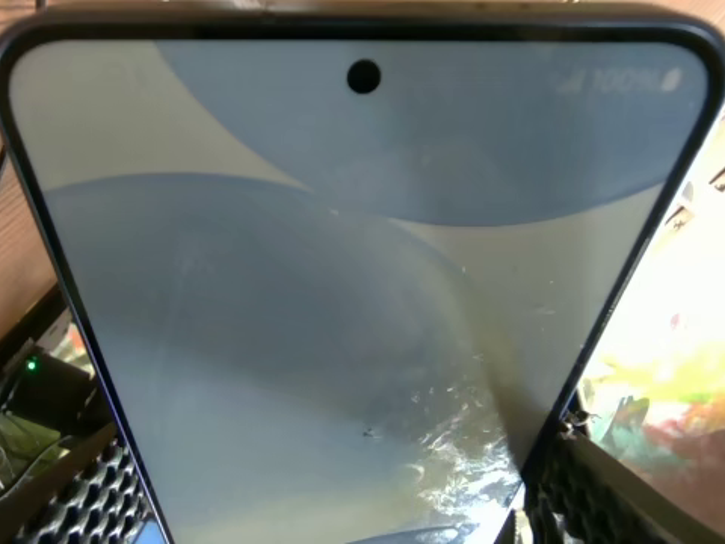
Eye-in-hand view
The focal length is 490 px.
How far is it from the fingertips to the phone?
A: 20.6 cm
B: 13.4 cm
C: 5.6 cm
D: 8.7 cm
C: 5.6 cm
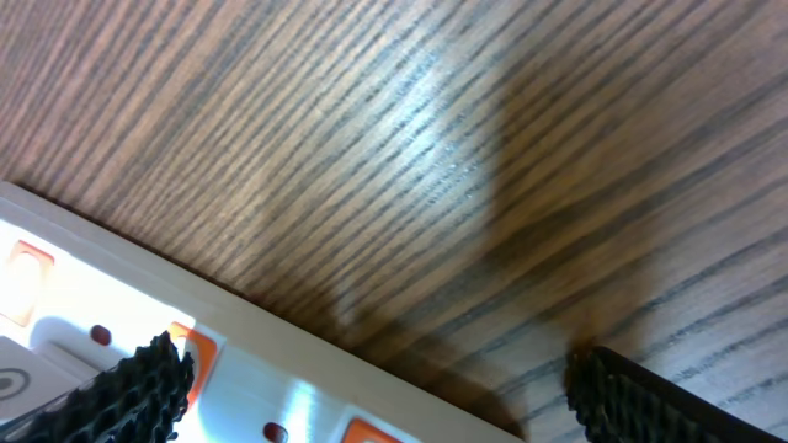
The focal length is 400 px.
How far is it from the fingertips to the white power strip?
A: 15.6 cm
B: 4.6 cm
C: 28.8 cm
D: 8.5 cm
D: 8.5 cm
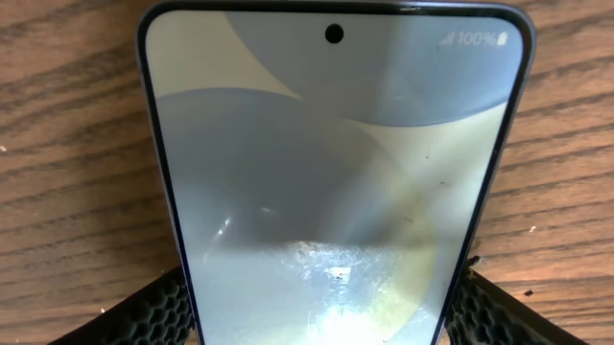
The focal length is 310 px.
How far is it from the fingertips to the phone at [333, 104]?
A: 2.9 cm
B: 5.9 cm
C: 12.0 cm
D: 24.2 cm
B: 5.9 cm
